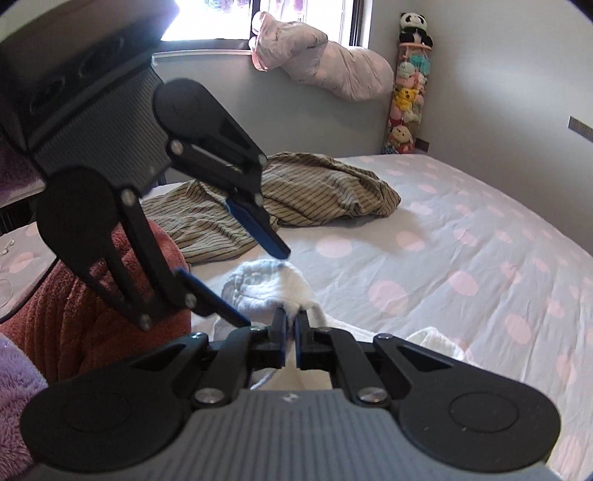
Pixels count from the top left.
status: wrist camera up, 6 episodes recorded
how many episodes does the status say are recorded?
6 episodes
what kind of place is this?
A bedroom, over a bed
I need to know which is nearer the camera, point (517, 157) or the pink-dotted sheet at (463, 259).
the pink-dotted sheet at (463, 259)
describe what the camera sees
Two dark grippers hold a piece of white fabric above a bed, with a striped cloth, fuzzy reddish and purple fabrics nearby, and a clear column of plush toys in the corner.
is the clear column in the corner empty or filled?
It's filled with plush toys.
